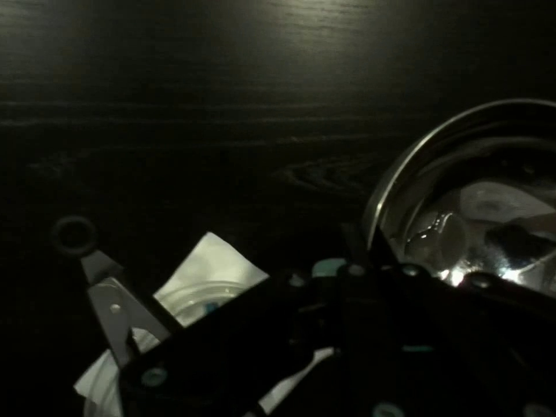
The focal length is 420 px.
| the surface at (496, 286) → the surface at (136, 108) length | 10.7 in |
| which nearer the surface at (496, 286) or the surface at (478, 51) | The surface at (496, 286) |
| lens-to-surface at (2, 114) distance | 11.8 in |
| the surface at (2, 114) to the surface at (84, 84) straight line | 2.4 in |
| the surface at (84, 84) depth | 12.0 in |
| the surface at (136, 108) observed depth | 12.3 in |
